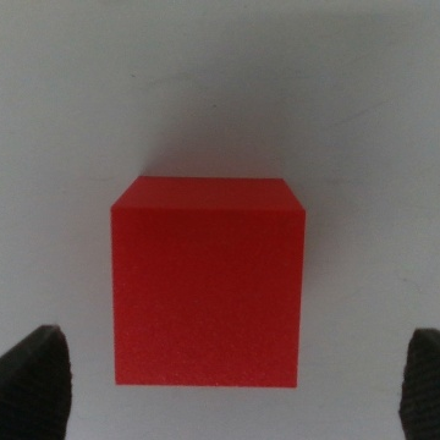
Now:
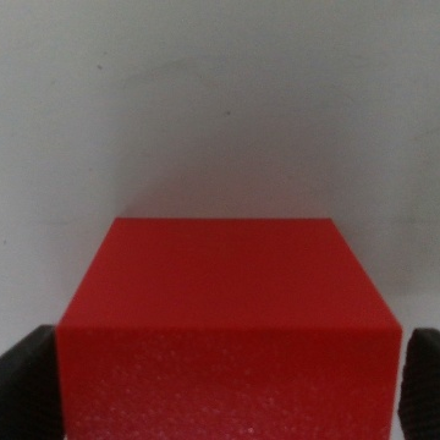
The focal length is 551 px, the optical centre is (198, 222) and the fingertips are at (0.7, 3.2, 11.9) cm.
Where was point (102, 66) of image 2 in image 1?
[134, 75]
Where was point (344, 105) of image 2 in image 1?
[288, 102]
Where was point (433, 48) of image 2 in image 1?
[344, 65]
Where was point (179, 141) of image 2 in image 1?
[182, 124]
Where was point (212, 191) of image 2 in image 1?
[204, 159]
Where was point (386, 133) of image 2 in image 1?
[317, 121]
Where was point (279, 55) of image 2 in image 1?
[246, 69]
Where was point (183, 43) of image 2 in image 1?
[186, 61]
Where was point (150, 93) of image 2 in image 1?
[165, 93]
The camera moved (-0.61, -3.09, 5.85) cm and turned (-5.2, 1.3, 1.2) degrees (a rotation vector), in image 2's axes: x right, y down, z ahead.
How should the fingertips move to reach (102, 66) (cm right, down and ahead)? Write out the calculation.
Same point in image 1: (134, 75)
Lens distortion: small
With the camera's turn undone = (134, 75) rotated by (5.2, -1.3, -1.2) degrees = (116, 21)
Shift in y = 21 - 66 = -45 px
Pixels from centre = 21 - 222 = -201 px
Depth = (focal length × move down - pixels from centre × move ahead) / shift = (551 × (-3.09) - (-201) × 5.85) / (-45) = (-1702.59 - (-1175.85)) / (-45) = -526.74 / (-45) = 11.7 cm
Right of the camera = (x - centre x) × depth / focal length = (102 - 198) × 11.7 / 551 = -2.0 cm
Down from the camera = (y - centre y) × depth / focal length = (66 - 222) × 11.7 / 551 = -3.3 cm
Offset = (right, down, depth) - fingertips = (-2.0, -3.3, 11.7) - (0.7, 3.2, 11.9) = (-2.7, -6.5, -0.2) cm
Between the fingers? no
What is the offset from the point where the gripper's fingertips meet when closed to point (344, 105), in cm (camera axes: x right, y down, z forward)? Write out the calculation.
Same point in image 1: (288, 102)
Lens distortion: small
With the camera's turn undone = (288, 102) rotated by (5.2, -1.3, -1.2) degrees = (274, 47)
Shift in x = 274 - 344 = -70 px
Pixels from centre = 274 - 198 = 76 px
Depth = (focal length × move right - pixels from centre × move ahead) / shift = (551 × (-0.61) - 76 × 5.85) / (-70) = (-336.11 - 444.6) / (-70) = -780.71 / (-70) = 11.2 cm
Right of the camera = (x - centre x) × depth / focal length = (344 - 198) × 11.2 / 551 = 3.0 cm
Down from the camera = (y - centre y) × depth / focal length = (105 - 222) × 11.2 / 551 = -2.4 cm
Offset = (right, down, depth) - fingertips = (3.0, -2.4, 11.2) - (0.7, 3.2, 11.9) = (2.3, -5.6, -0.7) cm
Between the fingers? no
